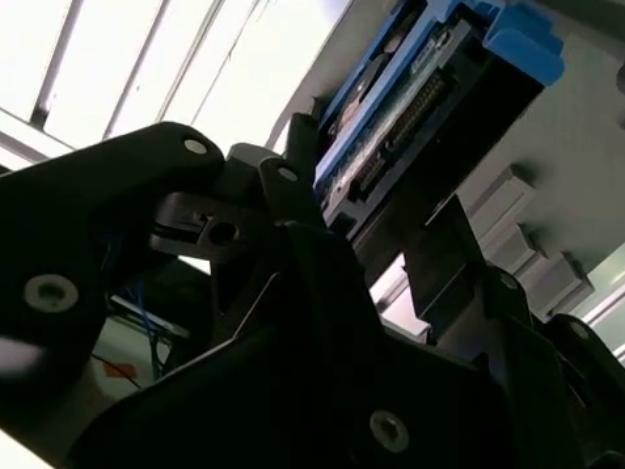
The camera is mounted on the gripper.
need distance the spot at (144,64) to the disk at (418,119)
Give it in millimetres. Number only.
203
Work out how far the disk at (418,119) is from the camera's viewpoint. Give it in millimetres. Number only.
120
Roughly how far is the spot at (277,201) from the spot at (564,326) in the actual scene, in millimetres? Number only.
70
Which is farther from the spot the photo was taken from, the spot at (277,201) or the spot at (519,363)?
spot at (277,201)
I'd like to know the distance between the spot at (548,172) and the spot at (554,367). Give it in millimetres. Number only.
213
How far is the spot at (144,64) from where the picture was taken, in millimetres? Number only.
276
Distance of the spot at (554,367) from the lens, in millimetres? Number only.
90
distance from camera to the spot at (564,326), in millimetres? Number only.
115
